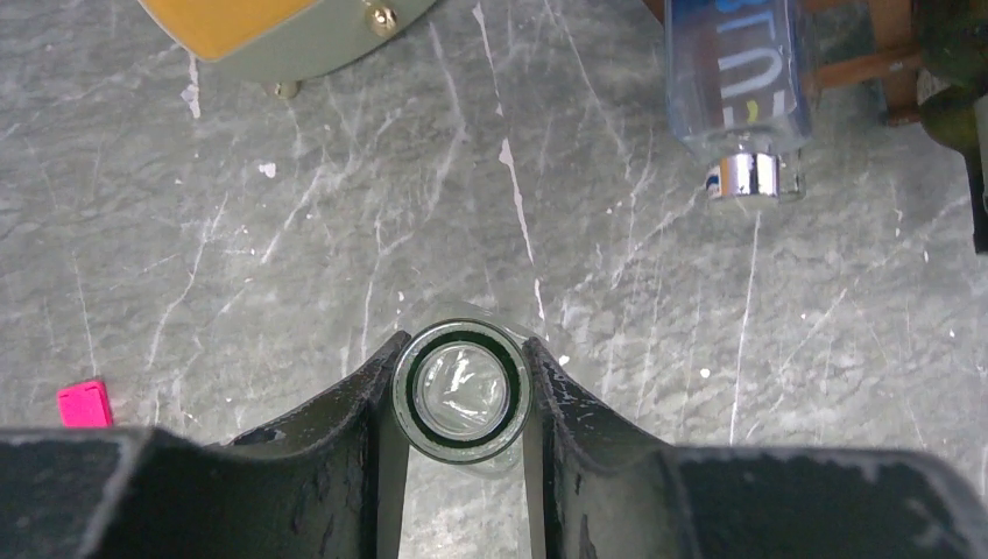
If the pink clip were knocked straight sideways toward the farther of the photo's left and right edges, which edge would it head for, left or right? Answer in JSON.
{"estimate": "right"}

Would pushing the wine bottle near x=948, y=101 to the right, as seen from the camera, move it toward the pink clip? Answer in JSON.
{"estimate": "no"}

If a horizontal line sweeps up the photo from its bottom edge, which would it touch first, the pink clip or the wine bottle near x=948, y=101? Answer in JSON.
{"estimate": "the pink clip"}

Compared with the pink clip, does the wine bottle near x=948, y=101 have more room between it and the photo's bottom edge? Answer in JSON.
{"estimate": "yes"}

